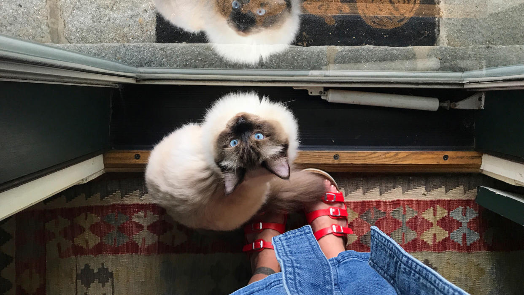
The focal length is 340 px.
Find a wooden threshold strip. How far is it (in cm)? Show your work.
Position in the image: (334, 161)
Edges: (103, 161), (481, 161)
Span in pixels = 481 - 103 = 378 px
True span ≈ 91.1 cm
Distance = focal length · true span / span in pixels = 340 · 91.1 / 378 = 81.9 cm
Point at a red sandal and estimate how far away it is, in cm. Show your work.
Position in the image: (330, 212)
Edges: (323, 171), (344, 243)
Span in pixels = √((344 - 323)² + (243 - 171)²) = 75 px
True span ≈ 18.1 cm
Distance = focal length · true span / span in pixels = 340 · 18.1 / 75 = 82.1 cm
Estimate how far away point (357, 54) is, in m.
0.697
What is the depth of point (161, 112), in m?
0.798
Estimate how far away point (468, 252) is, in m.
0.849
